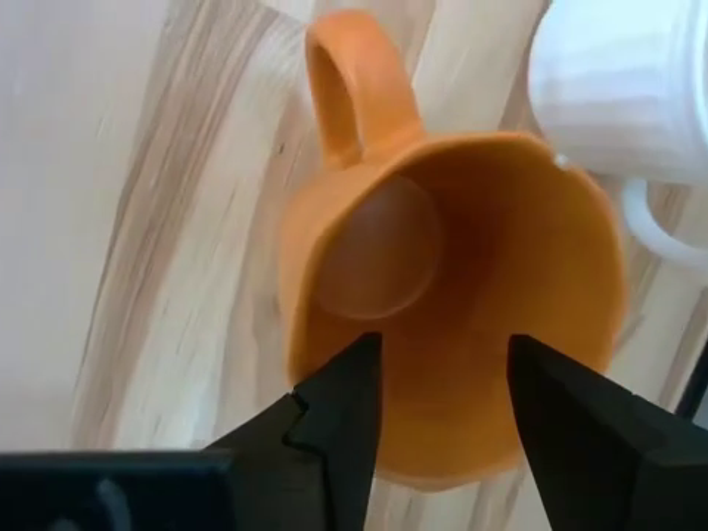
If a line-scan sensor read this frame column by column starting from the left edge, which would it capture first, the orange mug seen at <450, 251> or the white cup seen at <692, 90>? the orange mug
With left and right reversed by mistake, which of the orange mug seen at <450, 251> or the white cup seen at <692, 90> would be picked as 'the one on the left'? the white cup
If the photo is revealed on screen with an upward wipe, which of the white cup seen at <692, 90> or the orange mug seen at <450, 251> shows up first? the orange mug
Using a camera frame where z increases straight out from the lens, is the z value of the orange mug seen at <450, 251> larger than that of the white cup seen at <692, 90>? yes
